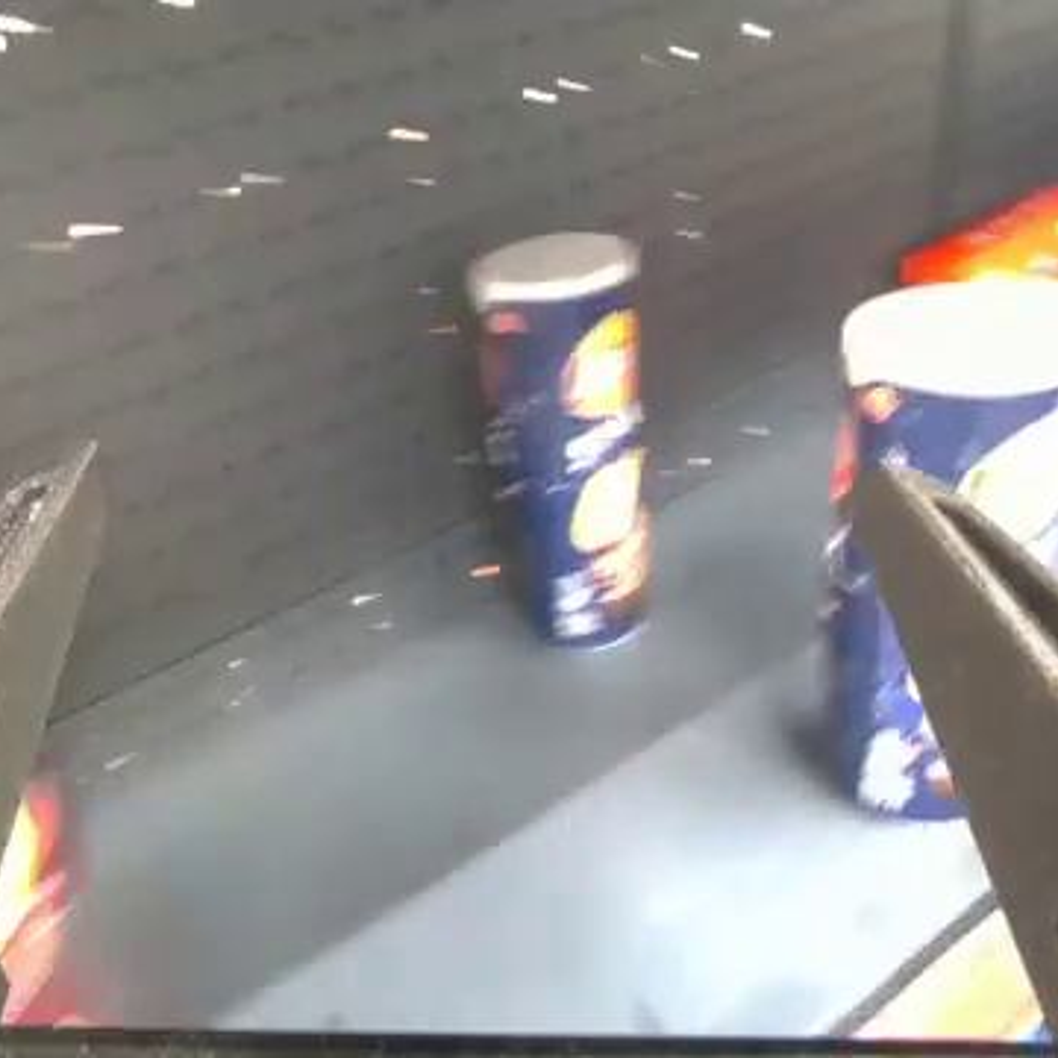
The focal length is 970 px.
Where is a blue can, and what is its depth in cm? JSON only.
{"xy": [553, 289], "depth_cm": 41.5}
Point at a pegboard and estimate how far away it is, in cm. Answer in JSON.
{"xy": [116, 230], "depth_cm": 39.5}
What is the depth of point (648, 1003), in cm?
34.0
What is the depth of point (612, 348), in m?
0.43
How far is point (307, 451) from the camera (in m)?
0.48
